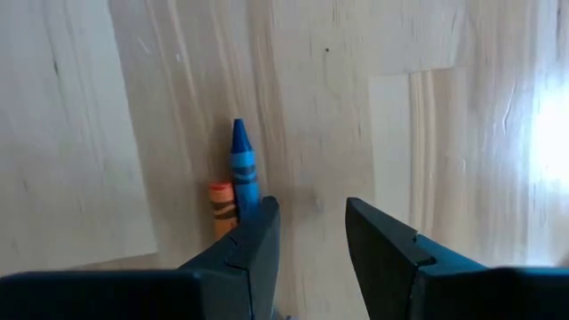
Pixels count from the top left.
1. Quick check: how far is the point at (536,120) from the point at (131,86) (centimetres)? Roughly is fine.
17 centimetres
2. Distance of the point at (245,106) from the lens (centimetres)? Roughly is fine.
11 centimetres
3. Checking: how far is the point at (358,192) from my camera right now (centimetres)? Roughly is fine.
12 centimetres
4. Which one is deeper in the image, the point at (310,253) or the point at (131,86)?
the point at (310,253)
